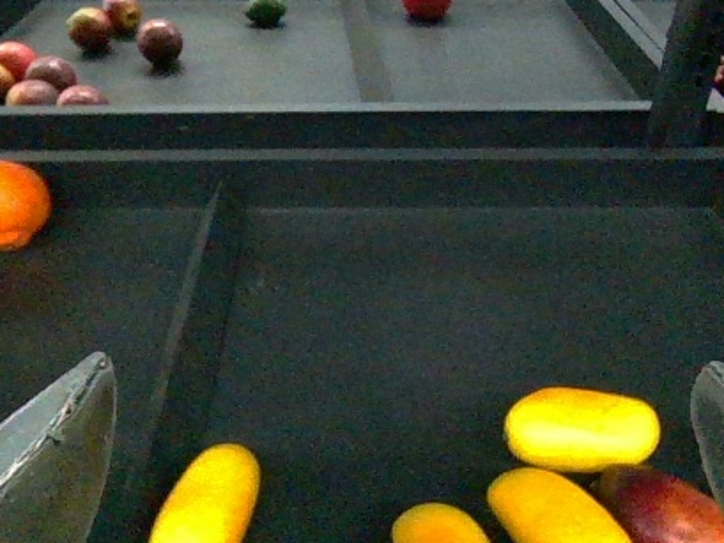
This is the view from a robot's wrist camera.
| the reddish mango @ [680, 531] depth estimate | 476 millimeters. |
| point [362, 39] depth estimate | 1258 millimeters. |
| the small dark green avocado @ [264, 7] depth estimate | 1355 millimeters. |
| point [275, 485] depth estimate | 563 millimeters. |
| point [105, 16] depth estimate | 1293 millimeters. |
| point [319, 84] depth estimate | 1141 millimeters. |
